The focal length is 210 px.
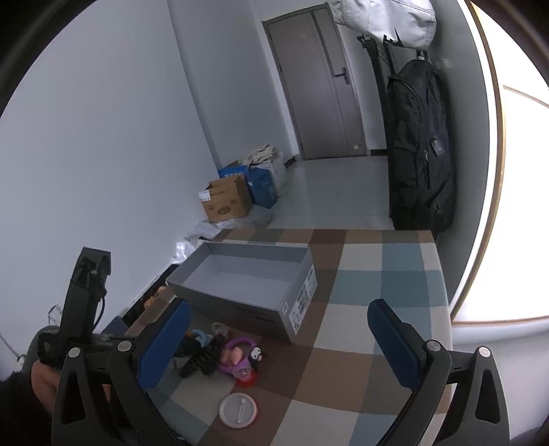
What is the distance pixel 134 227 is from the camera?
34.94 inches

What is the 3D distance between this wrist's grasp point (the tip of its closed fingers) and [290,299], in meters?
0.07

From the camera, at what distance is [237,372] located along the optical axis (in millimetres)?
170

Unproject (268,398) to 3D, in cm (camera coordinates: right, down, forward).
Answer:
(-1.2, 15.0, 15.7)

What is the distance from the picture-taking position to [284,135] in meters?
2.27

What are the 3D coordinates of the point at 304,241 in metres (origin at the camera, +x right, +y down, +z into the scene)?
(0.042, 0.005, 0.369)

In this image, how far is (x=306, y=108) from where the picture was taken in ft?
6.92

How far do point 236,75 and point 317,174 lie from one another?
1225 mm

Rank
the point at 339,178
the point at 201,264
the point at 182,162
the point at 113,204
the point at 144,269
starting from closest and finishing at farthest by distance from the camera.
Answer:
the point at 201,264 → the point at 113,204 → the point at 144,269 → the point at 182,162 → the point at 339,178

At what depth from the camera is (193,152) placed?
1.17 meters

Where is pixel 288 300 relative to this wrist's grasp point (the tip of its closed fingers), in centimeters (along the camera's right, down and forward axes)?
(0.6, 2.2, 6.5)

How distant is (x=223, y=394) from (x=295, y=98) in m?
2.63

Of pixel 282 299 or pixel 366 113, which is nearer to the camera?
pixel 282 299

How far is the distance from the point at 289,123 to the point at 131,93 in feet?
6.26

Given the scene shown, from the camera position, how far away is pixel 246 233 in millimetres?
440

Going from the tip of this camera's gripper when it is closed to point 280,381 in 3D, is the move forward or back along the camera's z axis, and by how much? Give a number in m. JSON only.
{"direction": "forward", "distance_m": 0.042}

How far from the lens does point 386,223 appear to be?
103.4cm

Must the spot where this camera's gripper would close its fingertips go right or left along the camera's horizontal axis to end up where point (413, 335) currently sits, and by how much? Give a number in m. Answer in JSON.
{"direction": "right", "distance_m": 0.053}

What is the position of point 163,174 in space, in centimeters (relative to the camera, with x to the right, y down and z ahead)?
(-64.8, -35.9, 100.8)

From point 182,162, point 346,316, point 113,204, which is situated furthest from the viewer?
point 182,162

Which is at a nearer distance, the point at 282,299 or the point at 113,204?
the point at 282,299

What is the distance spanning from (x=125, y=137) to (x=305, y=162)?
6.588ft

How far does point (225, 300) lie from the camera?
0.20 m

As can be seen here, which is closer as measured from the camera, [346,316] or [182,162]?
[346,316]

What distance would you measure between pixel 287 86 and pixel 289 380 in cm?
265.8

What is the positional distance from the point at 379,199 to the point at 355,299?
47.78 inches

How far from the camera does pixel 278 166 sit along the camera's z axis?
1.57 metres
